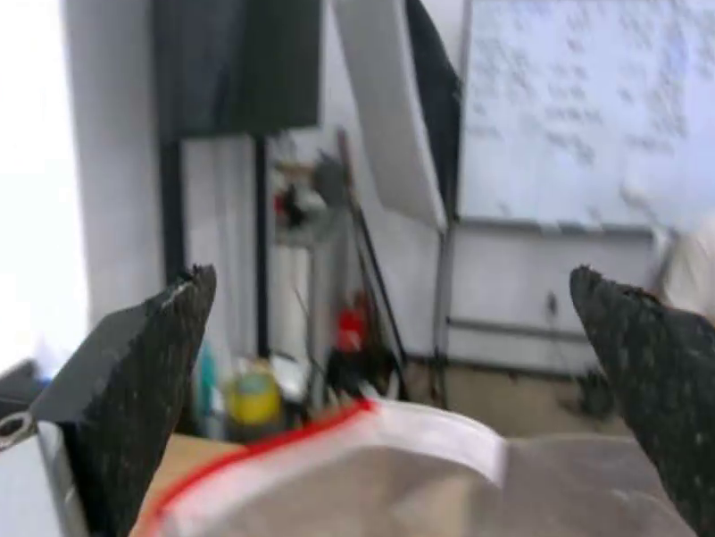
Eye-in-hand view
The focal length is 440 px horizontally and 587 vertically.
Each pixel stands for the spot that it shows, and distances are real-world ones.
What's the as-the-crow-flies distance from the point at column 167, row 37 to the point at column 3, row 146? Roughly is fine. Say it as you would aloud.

Thirty-one centimetres.

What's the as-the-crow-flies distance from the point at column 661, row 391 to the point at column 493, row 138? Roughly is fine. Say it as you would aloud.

Two hundred sixty-one centimetres.

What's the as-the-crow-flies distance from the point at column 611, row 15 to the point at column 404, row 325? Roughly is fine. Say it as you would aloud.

One hundred eighty-four centimetres.

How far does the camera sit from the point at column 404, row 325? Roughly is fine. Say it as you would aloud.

Three hundred eleven centimetres.

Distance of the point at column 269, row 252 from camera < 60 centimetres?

No.

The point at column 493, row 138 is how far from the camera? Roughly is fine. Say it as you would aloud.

Two hundred fifty-three centimetres.

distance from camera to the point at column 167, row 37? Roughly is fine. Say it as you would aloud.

Seventy-six centimetres.

